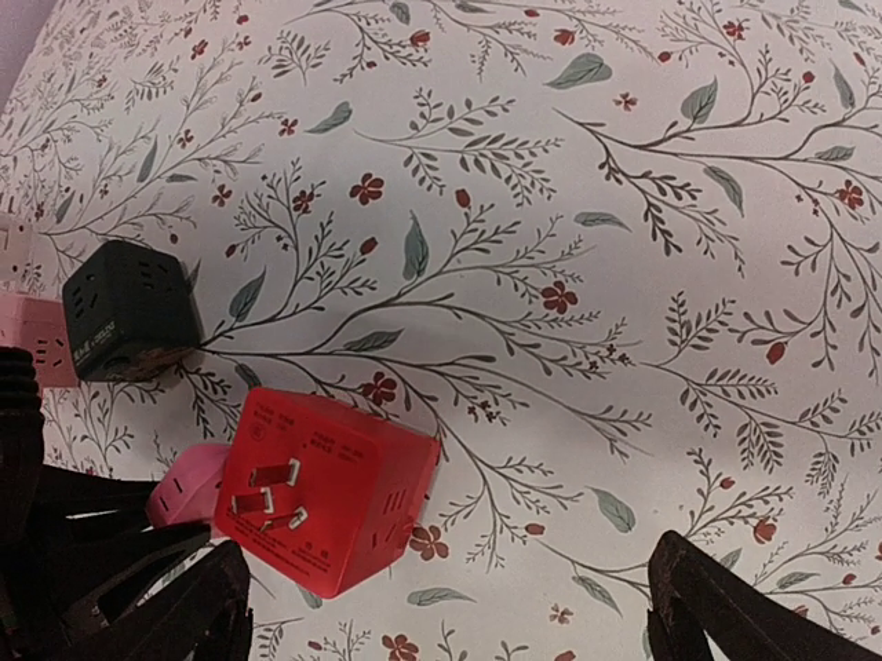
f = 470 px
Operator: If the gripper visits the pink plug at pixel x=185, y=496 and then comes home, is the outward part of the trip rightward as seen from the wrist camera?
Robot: no
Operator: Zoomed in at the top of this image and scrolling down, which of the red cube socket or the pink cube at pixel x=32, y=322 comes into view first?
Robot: the pink cube
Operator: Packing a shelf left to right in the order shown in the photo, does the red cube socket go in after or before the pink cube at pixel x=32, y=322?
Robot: after
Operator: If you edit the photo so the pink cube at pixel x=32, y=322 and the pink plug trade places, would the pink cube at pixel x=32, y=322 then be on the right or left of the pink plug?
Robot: right
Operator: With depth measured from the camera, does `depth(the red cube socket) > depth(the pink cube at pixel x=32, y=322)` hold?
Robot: no
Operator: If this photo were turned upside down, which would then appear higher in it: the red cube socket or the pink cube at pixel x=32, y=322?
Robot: the red cube socket
